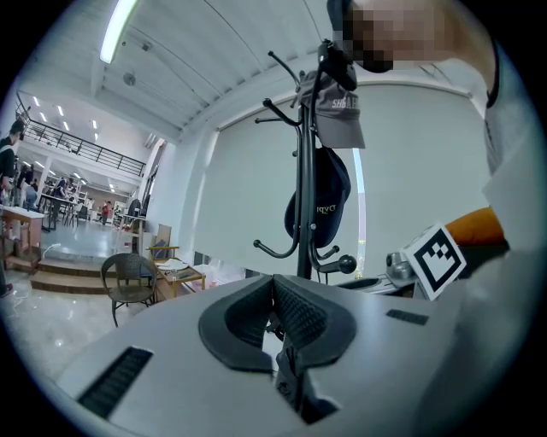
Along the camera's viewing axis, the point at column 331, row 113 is 242 millimetres out.
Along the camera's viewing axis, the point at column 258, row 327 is 77 millimetres out.
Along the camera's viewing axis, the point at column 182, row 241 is 1382 millimetres out.
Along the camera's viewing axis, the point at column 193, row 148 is 1642 millimetres out.
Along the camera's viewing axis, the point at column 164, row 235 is 1560 millimetres out.
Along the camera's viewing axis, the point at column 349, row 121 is 235 millimetres out.
